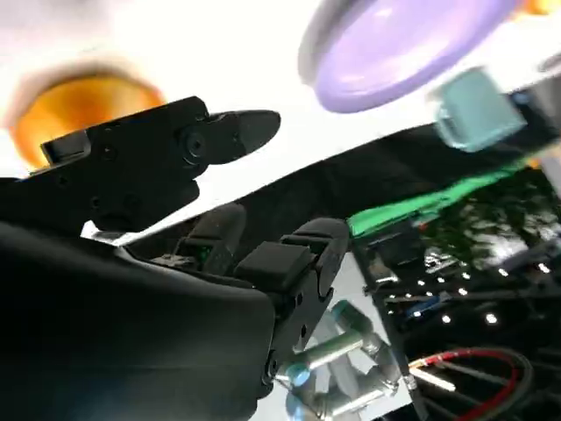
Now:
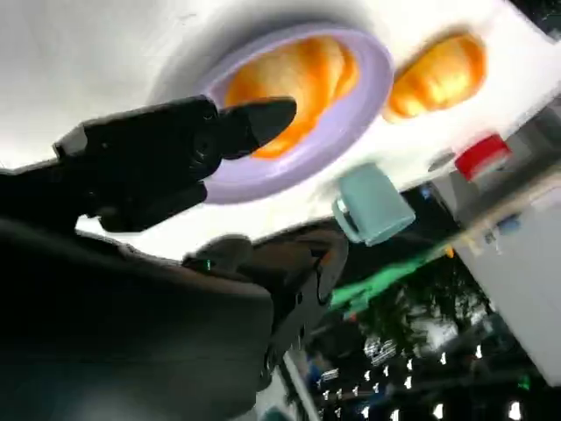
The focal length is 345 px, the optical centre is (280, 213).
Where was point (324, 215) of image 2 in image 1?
[417, 123]
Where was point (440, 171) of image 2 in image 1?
[549, 72]
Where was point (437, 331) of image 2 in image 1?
[503, 245]
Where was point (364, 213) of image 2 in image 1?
[466, 119]
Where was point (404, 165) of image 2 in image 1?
[512, 68]
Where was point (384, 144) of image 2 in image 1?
[498, 46]
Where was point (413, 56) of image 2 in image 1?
out of view
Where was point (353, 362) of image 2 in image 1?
[411, 270]
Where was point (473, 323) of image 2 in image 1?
[546, 239]
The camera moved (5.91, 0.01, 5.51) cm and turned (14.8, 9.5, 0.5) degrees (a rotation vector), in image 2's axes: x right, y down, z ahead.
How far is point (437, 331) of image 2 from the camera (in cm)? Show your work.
Same point in image 1: (503, 245)
Lens distortion: small
Without the rotation = (503, 245) rotated by (-14.8, -9.5, -0.5) degrees = (439, 331)
Shift in x = 439 - 437 = 2 px, too small to triangulate
Depth ≈ 411.3 cm
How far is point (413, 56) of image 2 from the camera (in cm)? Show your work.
Same point in image 1: out of view, so can't triangulate
Depth ≈ 30.9 cm
